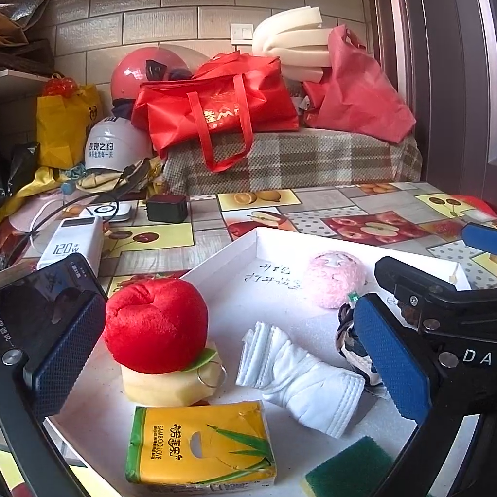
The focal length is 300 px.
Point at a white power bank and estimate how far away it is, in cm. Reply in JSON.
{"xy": [73, 241], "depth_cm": 33.9}
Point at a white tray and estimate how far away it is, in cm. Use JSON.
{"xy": [224, 258], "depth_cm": 31.0}
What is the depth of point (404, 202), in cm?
55.1
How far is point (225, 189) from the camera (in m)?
0.766
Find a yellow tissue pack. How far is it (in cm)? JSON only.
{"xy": [202, 443], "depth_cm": 11.6}
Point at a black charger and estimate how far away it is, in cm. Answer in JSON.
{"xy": [167, 207], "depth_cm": 50.7}
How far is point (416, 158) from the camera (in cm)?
75.1
